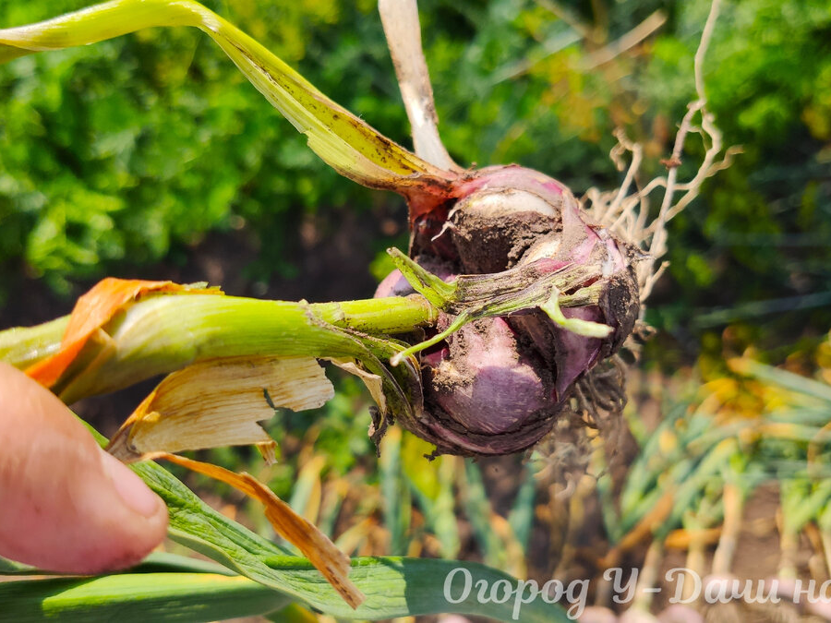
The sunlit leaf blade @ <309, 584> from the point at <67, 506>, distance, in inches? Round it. 2 in
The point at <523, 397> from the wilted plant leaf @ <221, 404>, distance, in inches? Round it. 2 in
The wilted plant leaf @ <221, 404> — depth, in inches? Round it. 5 in
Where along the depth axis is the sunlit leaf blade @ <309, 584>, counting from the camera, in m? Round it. 0.14 m
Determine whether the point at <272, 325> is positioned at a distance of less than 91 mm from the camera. no
